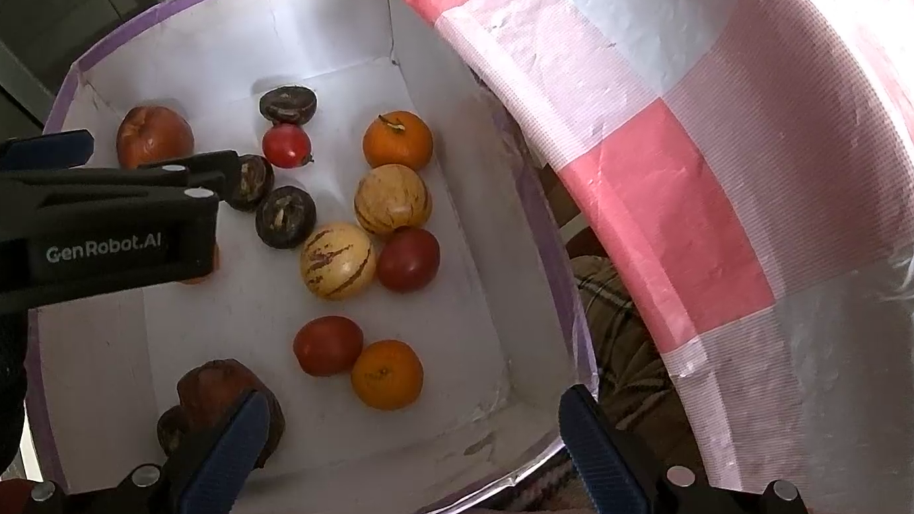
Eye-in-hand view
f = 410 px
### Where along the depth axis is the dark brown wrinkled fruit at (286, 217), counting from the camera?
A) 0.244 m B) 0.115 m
A) 0.244 m

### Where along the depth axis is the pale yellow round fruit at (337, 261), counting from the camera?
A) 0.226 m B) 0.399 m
A) 0.226 m

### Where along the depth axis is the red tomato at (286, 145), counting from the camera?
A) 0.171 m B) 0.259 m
B) 0.259 m

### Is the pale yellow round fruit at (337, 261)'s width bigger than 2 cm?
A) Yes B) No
A) Yes

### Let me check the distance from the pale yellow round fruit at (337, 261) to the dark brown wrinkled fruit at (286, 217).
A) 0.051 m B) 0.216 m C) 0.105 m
A) 0.051 m

